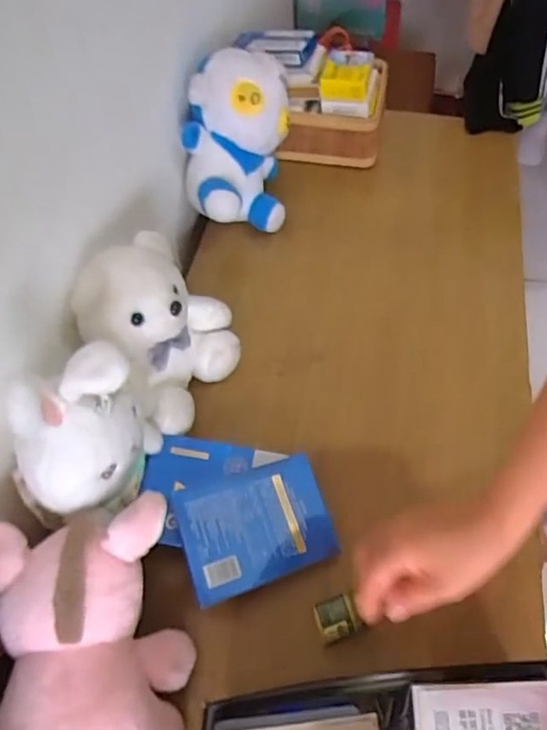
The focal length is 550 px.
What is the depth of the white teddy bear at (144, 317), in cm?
64.4
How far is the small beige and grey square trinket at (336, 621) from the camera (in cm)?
54.8
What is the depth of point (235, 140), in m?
0.751
